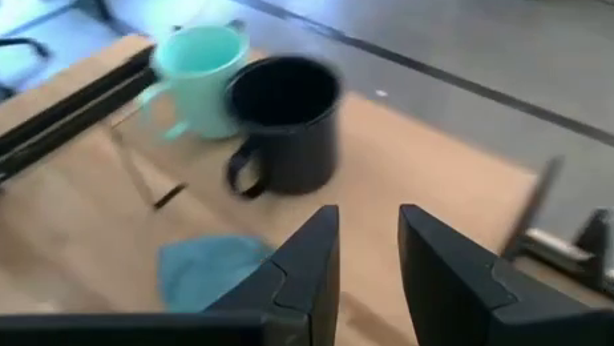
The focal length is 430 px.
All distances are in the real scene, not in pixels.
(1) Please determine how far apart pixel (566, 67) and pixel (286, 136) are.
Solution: 2.20 metres.
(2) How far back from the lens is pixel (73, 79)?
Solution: 0.79 metres.
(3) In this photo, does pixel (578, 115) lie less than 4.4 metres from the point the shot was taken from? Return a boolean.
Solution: True
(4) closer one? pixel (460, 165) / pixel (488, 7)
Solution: Pixel (460, 165).
